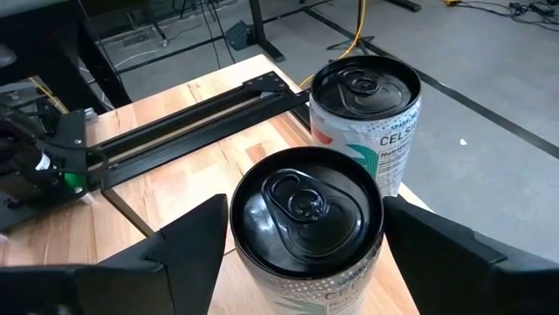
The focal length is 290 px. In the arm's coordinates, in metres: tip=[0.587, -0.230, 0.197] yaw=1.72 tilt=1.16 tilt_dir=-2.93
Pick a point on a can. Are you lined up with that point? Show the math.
Can: at (305, 218)
Going straight down, the gripper lands at: (313, 205)
Gap right in the image ≈ -0.003 m
Gap up in the image ≈ -0.011 m
Image right, in the arm's axes = (cos(yaw), sin(yaw)) = (cos(1.72), sin(1.72)) = (-0.149, 0.989)
Image up, in the arm's axes = (-sin(yaw), cos(yaw)) = (-0.989, -0.149)
Move = gap right × image right + gap up × image up = -0.003 × (-0.149, 0.989) + (-0.011) × (-0.989, -0.149) = (0.011, -0.001) m
Target = tip + move = (0.587, -0.230) + (0.011, -0.001) = (0.598, -0.231) m
Distance to move = √(0.011² + (-0.001)²) = 0.011 m
Lined up (within 0.02 m)? 0.011 < 0.02, so yes
